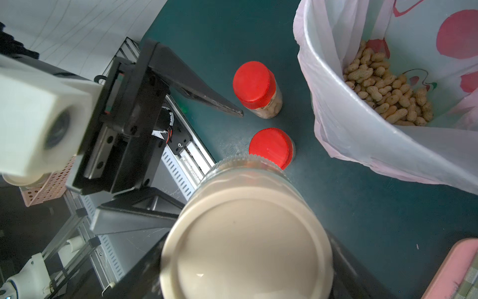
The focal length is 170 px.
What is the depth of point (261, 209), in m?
0.073
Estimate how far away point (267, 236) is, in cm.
7.3
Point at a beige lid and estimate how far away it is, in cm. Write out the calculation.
Pixel: (248, 245)
Endpoints: (169, 233), (325, 233)
Apparent size = 325 − 169 = 156 px
True size ≈ 6.7 cm
Depth = focal length × true size ÷ apparent size = 170 × 6.7 ÷ 156 = 7.3 cm
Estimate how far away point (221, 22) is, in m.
0.458
